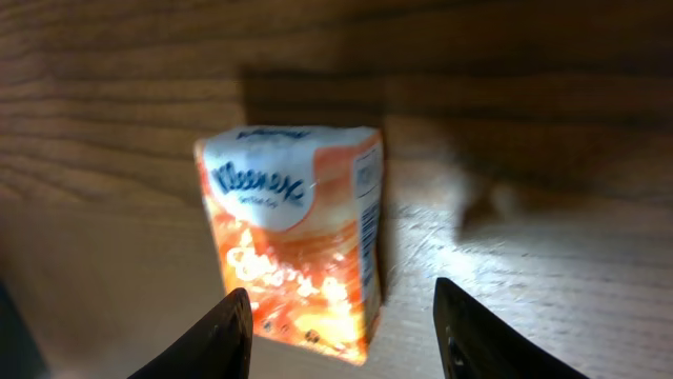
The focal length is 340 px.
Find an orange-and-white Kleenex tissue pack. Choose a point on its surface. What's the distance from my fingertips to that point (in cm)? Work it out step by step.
Where the fingertips would meet: at (332, 313), depth ~ 9.5 cm
Orange-and-white Kleenex tissue pack: at (290, 178), depth ~ 8.9 cm
Forward = object depth - fingertip depth = 8.9 - 9.5 = -0.6 cm
Right of the fingertips ~ -1.1 cm
Down from the fingertips ~ -3.7 cm
Distance = sqrt(forward**2 + right**2 + down**2) = sqrt((-0.6)**2 + (-1.1)**2 + (-3.7)**2) = 3.9 cm
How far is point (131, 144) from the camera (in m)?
0.163
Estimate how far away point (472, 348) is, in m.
0.072
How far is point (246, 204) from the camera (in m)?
0.097
